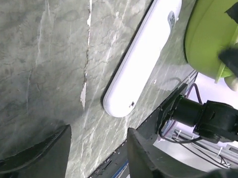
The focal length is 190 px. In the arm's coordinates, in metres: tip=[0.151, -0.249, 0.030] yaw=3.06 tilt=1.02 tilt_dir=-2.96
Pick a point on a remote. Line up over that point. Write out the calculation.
Remote: at (144, 52)
Spot straight below the gripper: (76, 120)
Gap right in the picture ≈ 0.077 m
Gap up in the picture ≈ 0.037 m
Picture right, in the arm's axes = (cos(yaw), sin(yaw)) = (cos(3.06), sin(3.06)) = (-0.997, 0.082)
Picture up, in the arm's axes = (-sin(yaw), cos(yaw)) = (-0.082, -0.997)
Move = gap right × picture right + gap up × picture up = 0.077 × (-0.997, 0.082) + 0.037 × (-0.082, -0.997) = (-0.080, -0.031) m
New position = tip + move = (0.151, -0.249) + (-0.080, -0.031) = (0.071, -0.280) m
Distance to move = √((-0.080)² + (-0.031)²) = 0.086 m
Lined up to begin with (within 0.02 m)? 0.086 ≥ 0.02, so no
